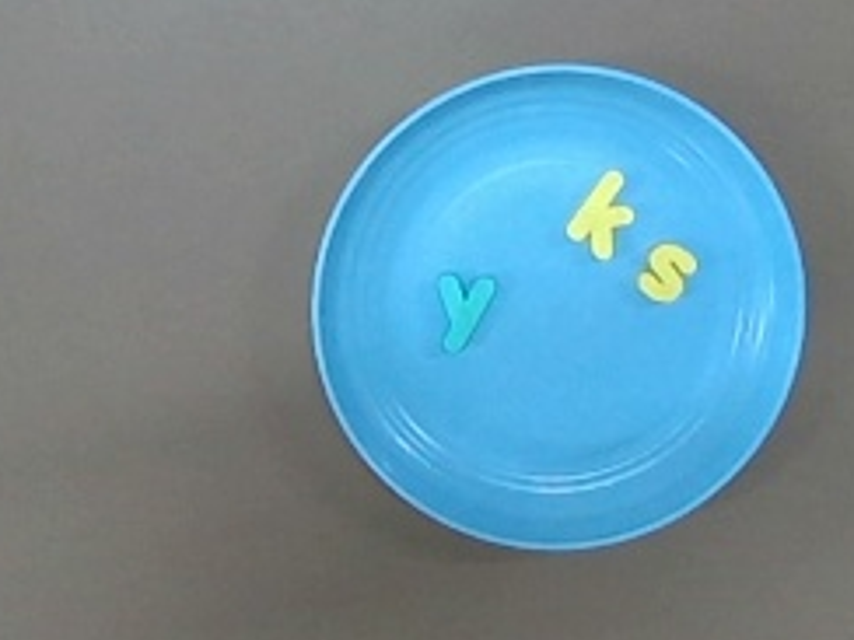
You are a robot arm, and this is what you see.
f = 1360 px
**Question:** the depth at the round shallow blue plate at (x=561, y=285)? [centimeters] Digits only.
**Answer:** 55.9

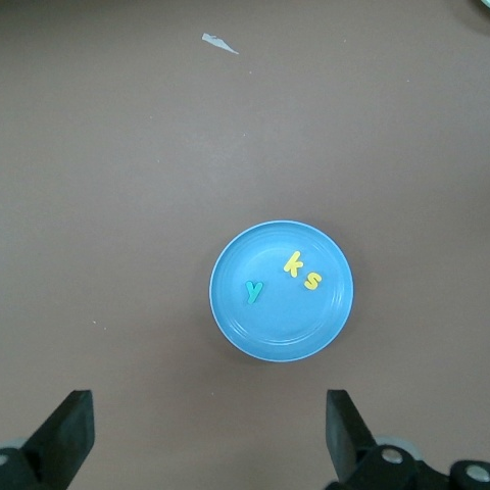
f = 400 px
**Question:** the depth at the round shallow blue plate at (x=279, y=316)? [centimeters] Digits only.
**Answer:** 56.2

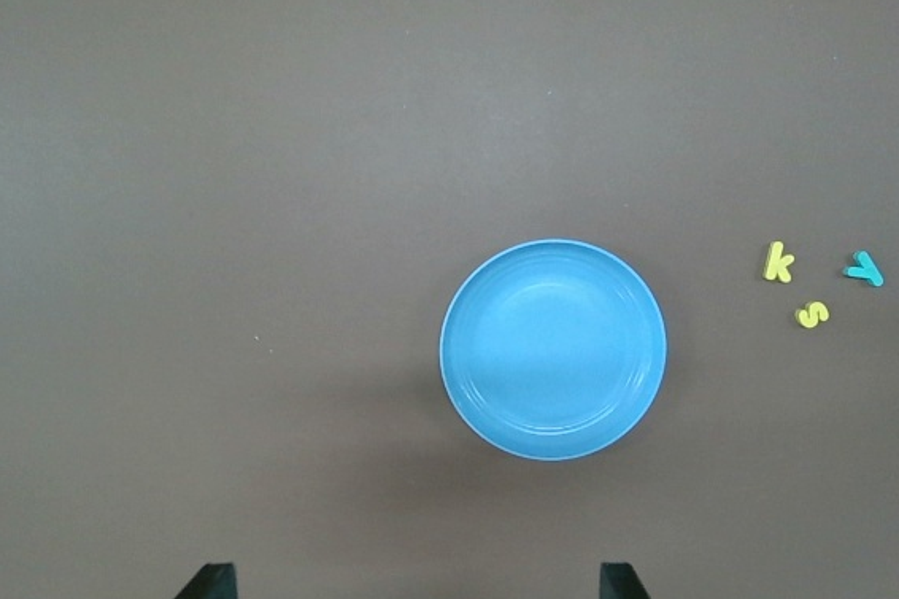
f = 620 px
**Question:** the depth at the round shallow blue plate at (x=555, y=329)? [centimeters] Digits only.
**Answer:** 55.2

